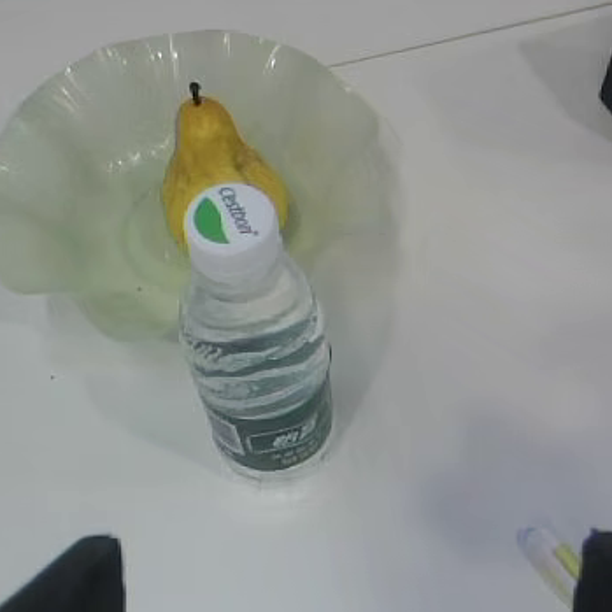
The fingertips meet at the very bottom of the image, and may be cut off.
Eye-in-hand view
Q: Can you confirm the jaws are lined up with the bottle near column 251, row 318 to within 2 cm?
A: no
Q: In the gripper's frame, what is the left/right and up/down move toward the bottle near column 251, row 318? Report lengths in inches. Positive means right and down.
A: -1.3, 0.9
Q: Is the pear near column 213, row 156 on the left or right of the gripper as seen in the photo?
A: left
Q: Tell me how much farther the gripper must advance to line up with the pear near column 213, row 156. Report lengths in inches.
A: 13.8
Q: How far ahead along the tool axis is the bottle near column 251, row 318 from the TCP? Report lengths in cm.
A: 19.8
